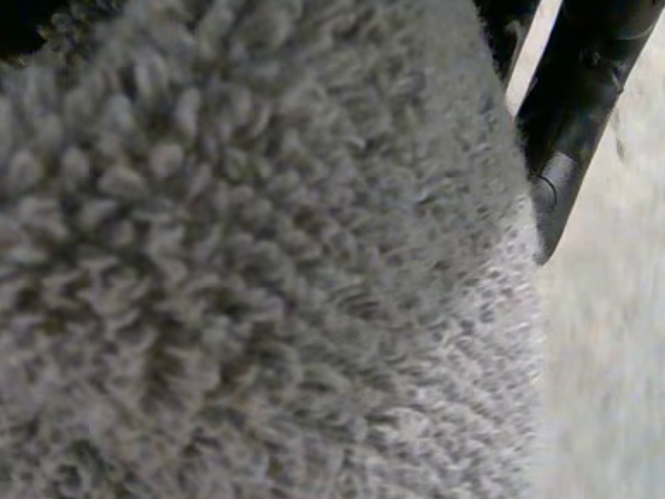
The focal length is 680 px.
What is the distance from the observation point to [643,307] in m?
0.463

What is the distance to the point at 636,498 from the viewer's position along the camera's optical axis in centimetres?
43.3

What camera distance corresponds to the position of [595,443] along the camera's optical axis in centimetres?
44.0

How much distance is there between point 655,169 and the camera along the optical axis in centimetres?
48.7

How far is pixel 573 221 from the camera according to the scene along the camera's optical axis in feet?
1.560

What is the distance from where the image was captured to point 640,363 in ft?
1.489

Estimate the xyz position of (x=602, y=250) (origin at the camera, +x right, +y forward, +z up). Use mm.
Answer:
(184, 471, -1)

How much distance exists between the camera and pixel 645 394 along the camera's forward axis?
0.449 meters

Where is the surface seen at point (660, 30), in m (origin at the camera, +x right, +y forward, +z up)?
(0.245, 0.514, 0.164)

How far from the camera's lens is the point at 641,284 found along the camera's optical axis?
1.531 feet

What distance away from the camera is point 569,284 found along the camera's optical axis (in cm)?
46.3
